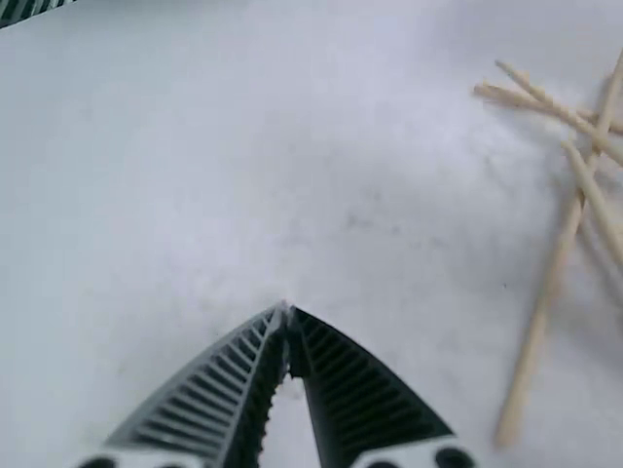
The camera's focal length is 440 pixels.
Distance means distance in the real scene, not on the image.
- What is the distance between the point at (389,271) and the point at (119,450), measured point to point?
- 14.9 cm
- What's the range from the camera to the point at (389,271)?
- 20.6 cm
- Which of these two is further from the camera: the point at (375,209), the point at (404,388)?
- the point at (375,209)
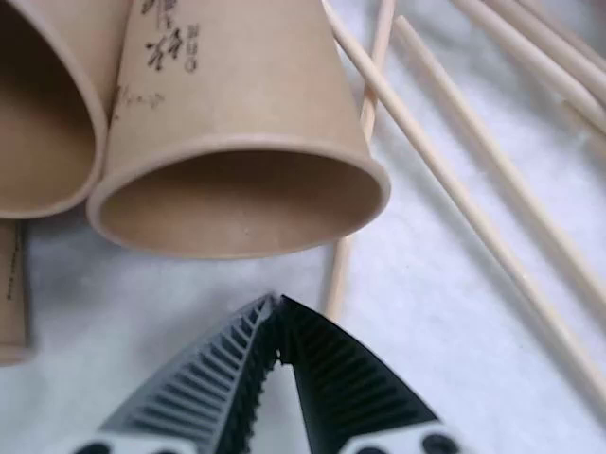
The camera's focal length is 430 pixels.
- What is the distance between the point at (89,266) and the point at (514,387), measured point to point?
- 15.1 cm
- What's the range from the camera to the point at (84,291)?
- 16.1 cm
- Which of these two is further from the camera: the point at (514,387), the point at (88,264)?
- the point at (88,264)
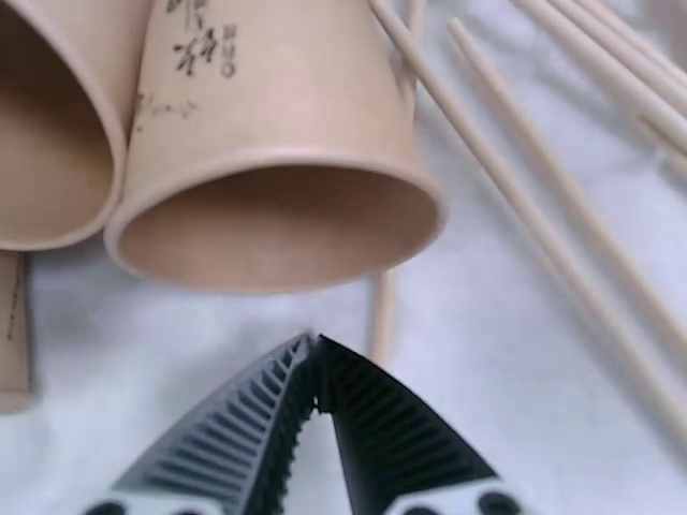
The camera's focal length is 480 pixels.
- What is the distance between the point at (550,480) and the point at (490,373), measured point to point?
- 3.0 cm
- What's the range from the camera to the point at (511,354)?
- 13.5 cm
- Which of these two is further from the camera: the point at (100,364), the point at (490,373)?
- the point at (100,364)
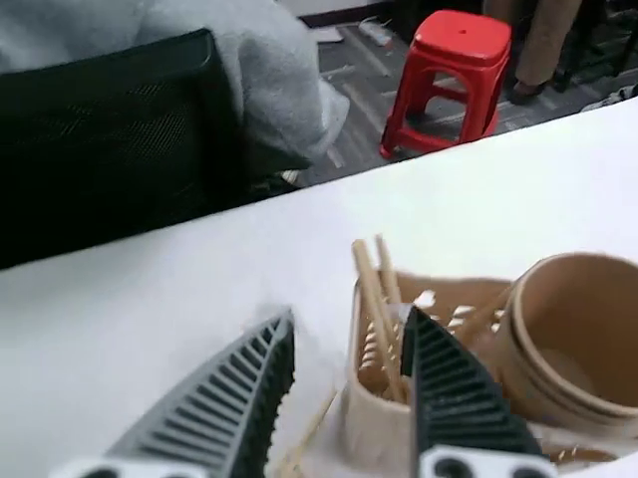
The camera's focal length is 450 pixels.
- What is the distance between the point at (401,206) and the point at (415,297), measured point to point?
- 23.4 cm
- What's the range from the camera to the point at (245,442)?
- 8.7 cm
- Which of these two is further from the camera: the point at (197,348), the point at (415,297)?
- the point at (197,348)
